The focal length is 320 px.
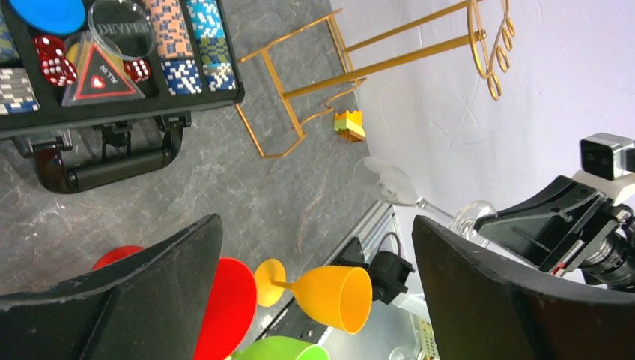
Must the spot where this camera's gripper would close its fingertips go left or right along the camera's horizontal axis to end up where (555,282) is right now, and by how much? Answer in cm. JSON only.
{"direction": "right", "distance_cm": 5.7}

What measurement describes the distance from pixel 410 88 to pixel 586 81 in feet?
1.060

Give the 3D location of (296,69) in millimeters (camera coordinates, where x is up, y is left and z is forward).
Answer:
(209, 50, 607)

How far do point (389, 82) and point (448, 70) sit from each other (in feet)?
0.441

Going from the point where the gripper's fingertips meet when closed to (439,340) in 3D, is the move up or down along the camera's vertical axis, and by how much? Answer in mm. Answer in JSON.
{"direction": "down", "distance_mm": 38}

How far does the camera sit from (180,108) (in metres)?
0.360

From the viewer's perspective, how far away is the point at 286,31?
58.9 centimetres

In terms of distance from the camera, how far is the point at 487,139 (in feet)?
2.314

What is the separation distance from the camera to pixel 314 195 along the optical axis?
2.084 feet

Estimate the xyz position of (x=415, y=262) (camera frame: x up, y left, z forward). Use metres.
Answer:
(-0.237, -0.268, 0.938)

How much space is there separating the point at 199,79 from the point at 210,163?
0.122 m

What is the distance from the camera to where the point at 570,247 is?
0.328m

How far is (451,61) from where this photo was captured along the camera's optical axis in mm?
680

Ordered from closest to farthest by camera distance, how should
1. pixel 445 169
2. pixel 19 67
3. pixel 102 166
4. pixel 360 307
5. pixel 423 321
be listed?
pixel 19 67
pixel 102 166
pixel 360 307
pixel 445 169
pixel 423 321

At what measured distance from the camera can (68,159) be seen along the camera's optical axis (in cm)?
31.3

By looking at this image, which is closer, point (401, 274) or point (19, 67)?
point (19, 67)

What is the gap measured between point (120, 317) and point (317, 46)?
2.194 feet

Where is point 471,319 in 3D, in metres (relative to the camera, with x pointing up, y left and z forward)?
(-0.039, -0.042, 0.091)

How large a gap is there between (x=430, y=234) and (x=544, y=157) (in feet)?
2.247

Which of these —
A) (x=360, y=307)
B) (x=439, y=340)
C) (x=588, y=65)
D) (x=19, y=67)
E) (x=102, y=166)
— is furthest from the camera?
(x=588, y=65)

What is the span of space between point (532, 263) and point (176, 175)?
0.428m

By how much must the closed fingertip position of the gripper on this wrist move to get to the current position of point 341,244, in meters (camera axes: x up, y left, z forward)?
(-0.119, -0.042, 0.551)

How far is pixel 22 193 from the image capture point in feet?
0.949

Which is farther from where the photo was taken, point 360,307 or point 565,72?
point 565,72

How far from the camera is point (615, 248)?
340 mm

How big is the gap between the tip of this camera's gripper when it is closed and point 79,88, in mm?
271
